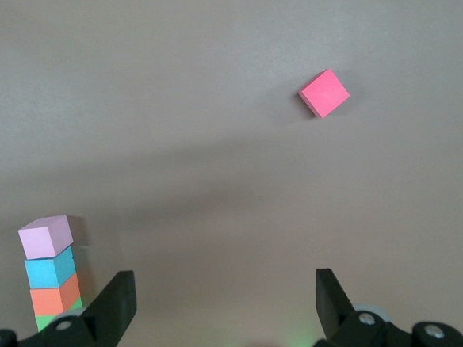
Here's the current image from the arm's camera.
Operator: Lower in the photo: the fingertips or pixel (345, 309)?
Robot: pixel (345, 309)
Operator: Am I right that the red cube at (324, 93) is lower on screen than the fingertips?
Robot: no
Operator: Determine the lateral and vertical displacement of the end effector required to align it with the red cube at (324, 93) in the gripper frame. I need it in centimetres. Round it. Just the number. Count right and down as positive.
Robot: [14, -13]
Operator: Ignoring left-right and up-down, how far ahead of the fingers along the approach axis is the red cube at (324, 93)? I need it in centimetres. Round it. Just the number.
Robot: 36
